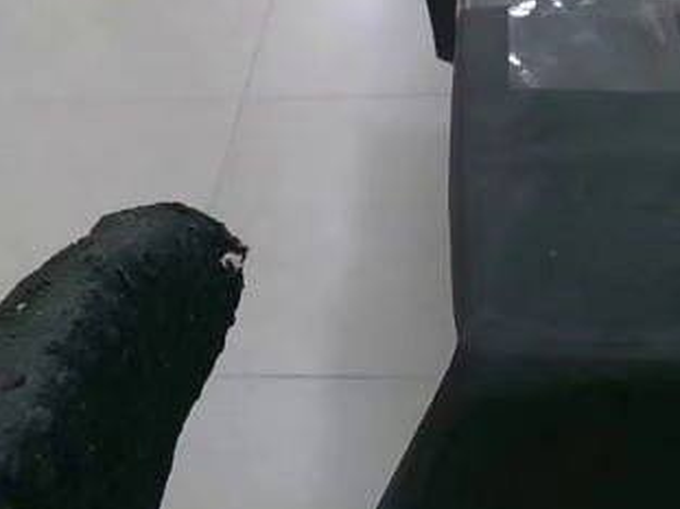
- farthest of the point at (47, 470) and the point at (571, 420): point at (571, 420)
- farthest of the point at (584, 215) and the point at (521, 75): point at (521, 75)
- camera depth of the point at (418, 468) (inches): 9.1
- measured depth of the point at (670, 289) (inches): 8.5
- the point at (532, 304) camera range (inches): 8.6
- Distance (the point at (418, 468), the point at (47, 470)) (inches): 6.9
